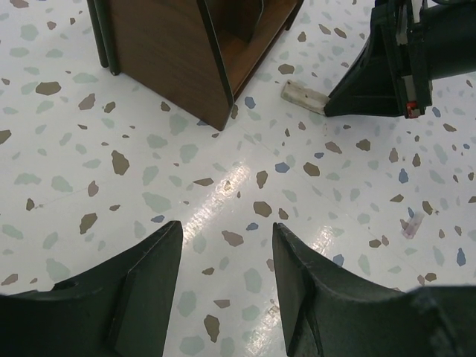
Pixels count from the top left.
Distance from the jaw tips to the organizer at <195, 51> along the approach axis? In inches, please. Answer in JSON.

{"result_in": 5.4}

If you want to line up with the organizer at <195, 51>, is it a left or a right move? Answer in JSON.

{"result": "left"}

